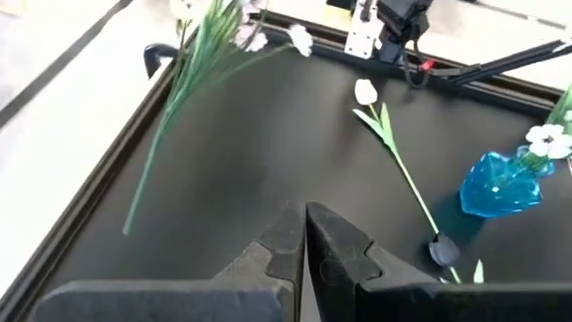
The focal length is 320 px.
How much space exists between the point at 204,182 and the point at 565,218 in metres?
0.568

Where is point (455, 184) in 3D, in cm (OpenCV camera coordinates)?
(27.3, 3.9, 52.7)

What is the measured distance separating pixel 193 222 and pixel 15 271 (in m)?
0.205

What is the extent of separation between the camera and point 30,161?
1.337 m

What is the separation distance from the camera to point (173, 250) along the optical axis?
0.414m

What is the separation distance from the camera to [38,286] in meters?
0.368

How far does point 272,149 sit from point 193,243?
0.188 meters

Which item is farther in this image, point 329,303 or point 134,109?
point 134,109

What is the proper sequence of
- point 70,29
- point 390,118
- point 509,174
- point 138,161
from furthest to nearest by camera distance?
1. point 70,29
2. point 390,118
3. point 138,161
4. point 509,174

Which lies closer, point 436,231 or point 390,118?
point 436,231

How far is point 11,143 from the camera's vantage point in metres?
1.371

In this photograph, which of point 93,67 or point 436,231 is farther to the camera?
point 93,67

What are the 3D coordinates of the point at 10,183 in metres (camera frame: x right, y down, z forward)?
(-1.129, 0.094, 1.273)

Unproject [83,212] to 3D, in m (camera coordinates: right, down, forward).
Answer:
(-0.269, 0.068, 0.416)

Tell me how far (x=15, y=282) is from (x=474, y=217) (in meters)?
0.613

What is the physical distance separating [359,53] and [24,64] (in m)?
1.820

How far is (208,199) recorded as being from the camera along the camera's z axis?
457mm

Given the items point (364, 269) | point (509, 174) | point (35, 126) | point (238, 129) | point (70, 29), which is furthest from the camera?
point (70, 29)

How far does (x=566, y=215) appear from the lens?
1.717ft

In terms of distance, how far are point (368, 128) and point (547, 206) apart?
309 millimetres

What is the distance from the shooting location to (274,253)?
68mm

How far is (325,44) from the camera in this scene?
2.149 feet

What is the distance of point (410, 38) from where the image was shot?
596mm
